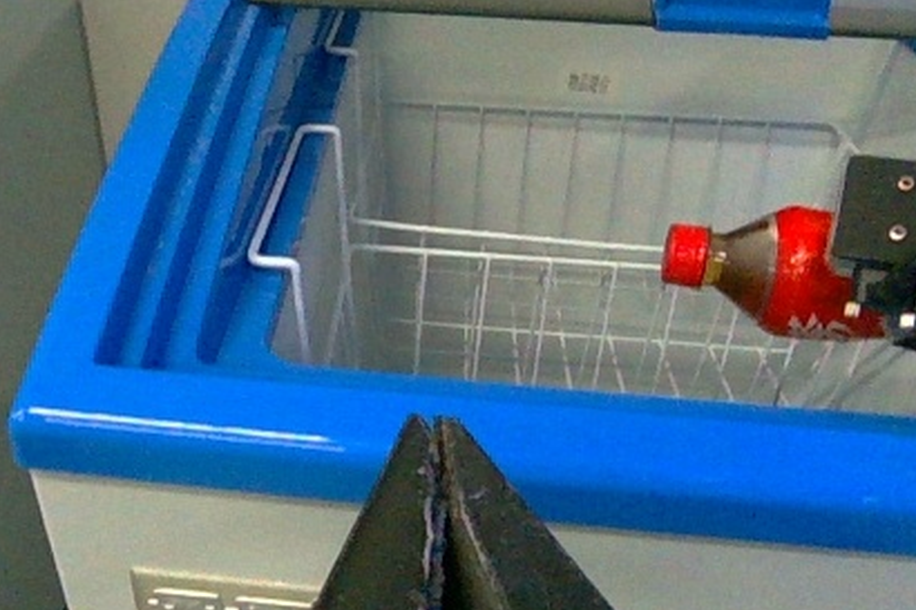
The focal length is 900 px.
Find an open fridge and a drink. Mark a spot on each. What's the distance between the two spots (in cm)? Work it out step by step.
Open fridge: pixel (307, 430), depth ≈ 25.7 cm
Drink: pixel (769, 271), depth ≈ 35.0 cm
Difference in the image plane ≈ 18.3 cm
Depth difference = 35.0 - 25.7 = 9.3 cm
Straight-line distance = √(difference in the image plane² + depth difference²) = √(18.3² + 9.3²) = 20.5 cm
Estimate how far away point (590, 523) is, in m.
0.254
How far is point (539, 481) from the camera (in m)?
0.246
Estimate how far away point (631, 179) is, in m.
0.777
